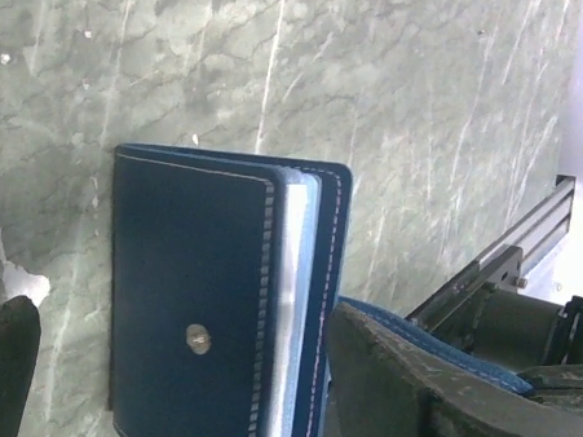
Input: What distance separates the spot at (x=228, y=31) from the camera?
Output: 0.218 m
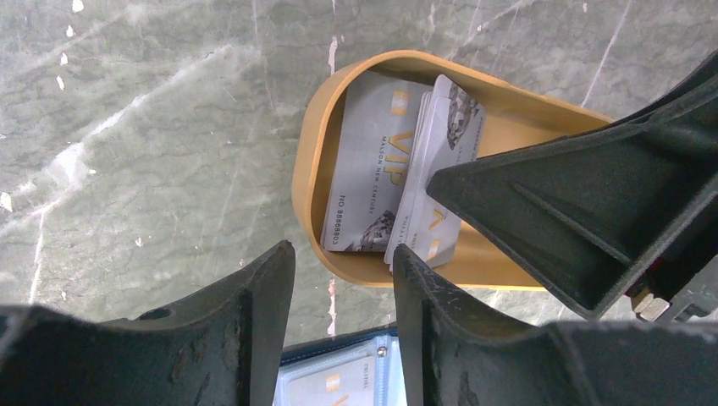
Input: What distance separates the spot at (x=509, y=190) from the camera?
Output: 0.143 m
